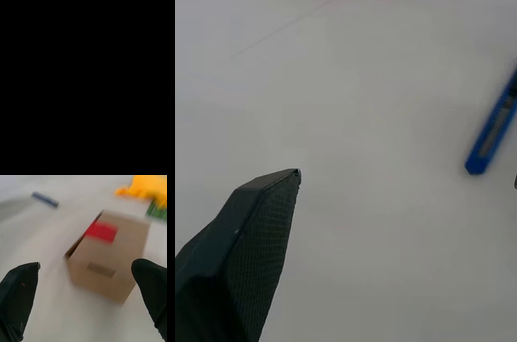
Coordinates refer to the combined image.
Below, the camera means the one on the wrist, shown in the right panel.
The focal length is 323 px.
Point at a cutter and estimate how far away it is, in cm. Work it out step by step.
Location: (504, 111)
Edge pixels: (495, 105), (514, 115)
Apparent size = √((514 - 495)² + (115 - 105)²) = 21 px
True size ≈ 1.5 cm
Distance from the camera = focal length · true size / apparent size = 323 · 1.5 / 21 = 23.1 cm
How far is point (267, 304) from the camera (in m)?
0.076
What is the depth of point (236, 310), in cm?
6.1
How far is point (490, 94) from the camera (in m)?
0.256
